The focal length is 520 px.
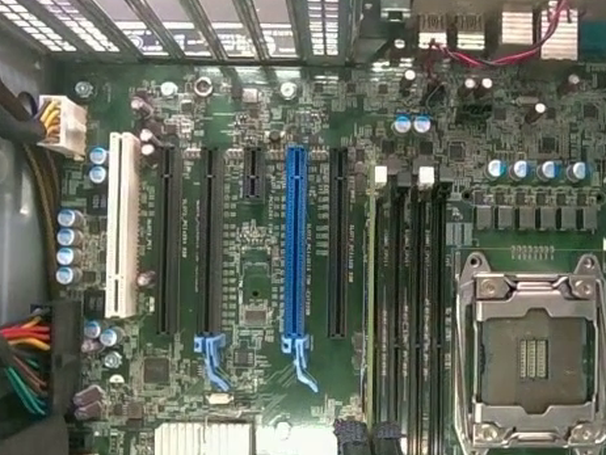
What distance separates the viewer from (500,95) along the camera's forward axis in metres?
0.255

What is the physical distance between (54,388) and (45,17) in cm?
15.8

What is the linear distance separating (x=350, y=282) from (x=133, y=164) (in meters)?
0.119

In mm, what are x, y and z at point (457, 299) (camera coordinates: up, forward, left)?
(-35, 246, -75)

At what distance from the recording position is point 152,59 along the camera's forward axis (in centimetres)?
26.2

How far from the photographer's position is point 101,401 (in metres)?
0.256

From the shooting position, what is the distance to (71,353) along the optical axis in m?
0.246

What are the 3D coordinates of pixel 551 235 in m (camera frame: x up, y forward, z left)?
(-0.004, 0.248, -0.124)

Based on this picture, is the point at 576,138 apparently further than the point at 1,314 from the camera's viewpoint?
Yes

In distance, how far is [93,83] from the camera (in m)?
0.267

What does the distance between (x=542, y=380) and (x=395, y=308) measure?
8.1 centimetres

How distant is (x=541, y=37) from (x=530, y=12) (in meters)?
0.013

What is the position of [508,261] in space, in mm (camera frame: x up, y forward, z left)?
(-17, 248, -102)

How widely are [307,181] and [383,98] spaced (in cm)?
5.6

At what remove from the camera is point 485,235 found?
25.0 cm

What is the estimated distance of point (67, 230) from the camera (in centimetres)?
25.4

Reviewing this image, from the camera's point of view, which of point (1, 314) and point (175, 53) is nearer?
point (1, 314)

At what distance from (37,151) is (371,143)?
15.8cm

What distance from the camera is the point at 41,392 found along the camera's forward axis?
0.758 ft

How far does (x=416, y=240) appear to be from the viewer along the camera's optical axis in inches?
9.86
